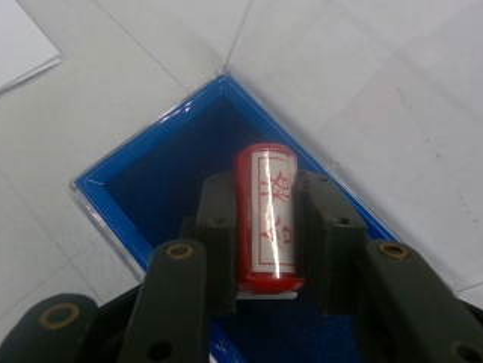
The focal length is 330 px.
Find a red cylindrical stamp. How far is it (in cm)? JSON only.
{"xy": [264, 168], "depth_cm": 9.7}
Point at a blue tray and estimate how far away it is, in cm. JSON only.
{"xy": [138, 189], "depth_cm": 13.3}
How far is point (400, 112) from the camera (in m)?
0.171
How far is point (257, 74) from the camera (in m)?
0.173
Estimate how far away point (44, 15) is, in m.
0.177
